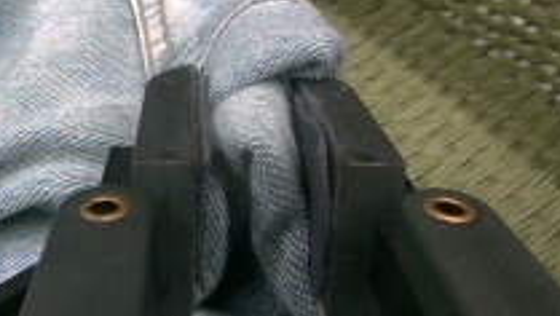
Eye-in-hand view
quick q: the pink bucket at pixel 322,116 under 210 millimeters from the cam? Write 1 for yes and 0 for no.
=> I can't see the pink bucket here.
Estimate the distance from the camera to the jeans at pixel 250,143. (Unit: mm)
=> approximately 93 millimeters
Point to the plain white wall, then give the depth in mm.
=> I can't see the plain white wall here.
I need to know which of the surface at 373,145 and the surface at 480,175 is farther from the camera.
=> the surface at 480,175
